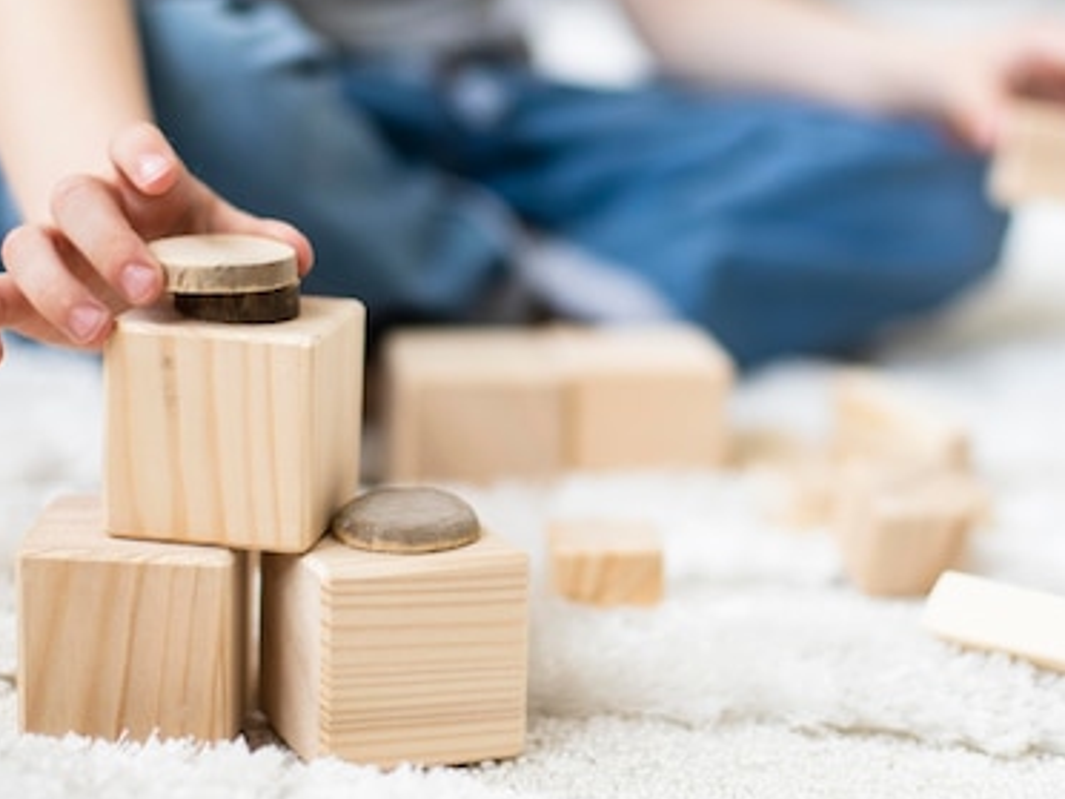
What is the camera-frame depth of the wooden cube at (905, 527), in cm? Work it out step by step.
Edge pixels: (847, 514), (983, 513)
Physical span parallel to the image plane ≈ 4.4 cm
Apparent span = sqrt((983 - 847)^2 + (514 - 513)^2) = 136 px
Focal length ≈ 1940 px
Distance = focal length * physical span / apparent span = 1940 * 4.4 / 136 = 62.8 cm
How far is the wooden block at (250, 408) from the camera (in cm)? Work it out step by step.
Edge pixels: (104, 423), (361, 423)
Physical span parallel to the image plane ≈ 6.3 cm
Apparent span = 361 - 104 = 257 px
Distance = focal length * physical span / apparent span = 1940 * 6.3 / 257 = 47.6 cm
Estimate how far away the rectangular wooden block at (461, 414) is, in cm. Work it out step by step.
Edge pixels: (382, 405), (565, 405)
Physical span parallel to the image plane ≈ 7.0 cm
Apparent span = 565 - 382 = 183 px
Distance = focal length * physical span / apparent span = 1940 * 7.0 / 183 = 74.2 cm
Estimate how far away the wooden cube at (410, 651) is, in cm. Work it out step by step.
Edge pixels: (261, 651), (529, 651)
Physical span parallel to the image plane ≈ 6.6 cm
Apparent span = 529 - 261 = 268 px
Distance = focal length * physical span / apparent span = 1940 * 6.6 / 268 = 47.8 cm
